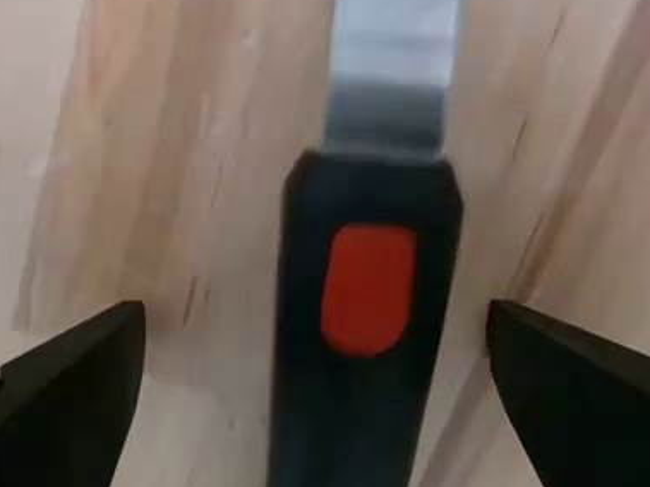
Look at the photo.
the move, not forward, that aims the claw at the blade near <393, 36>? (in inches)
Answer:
0.3 inches to the right, 2.2 inches up.
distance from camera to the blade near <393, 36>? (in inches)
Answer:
3.2 inches.
